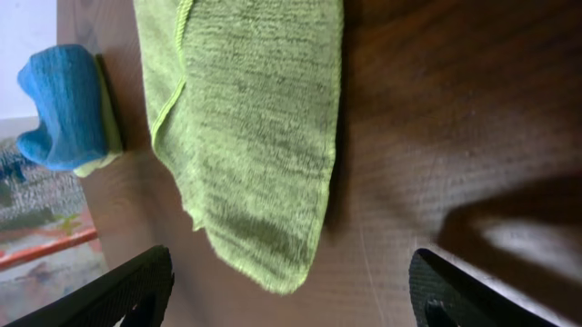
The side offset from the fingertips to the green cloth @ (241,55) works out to 2.2 cm left.
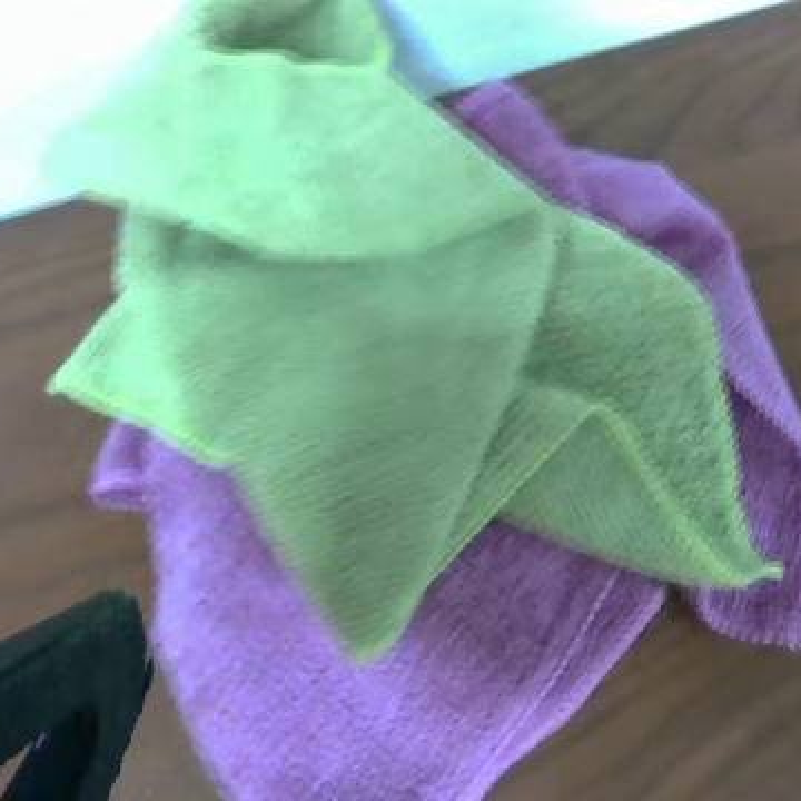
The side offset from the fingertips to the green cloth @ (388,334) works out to 2.4 cm left.
